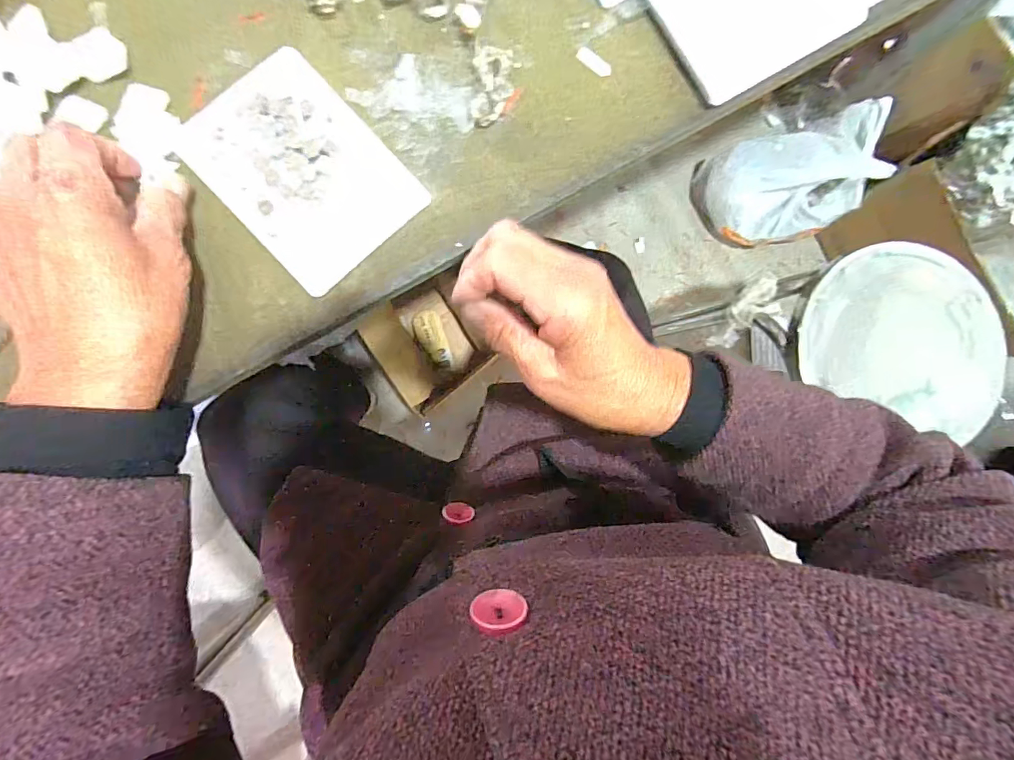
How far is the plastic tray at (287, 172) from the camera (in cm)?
28.5
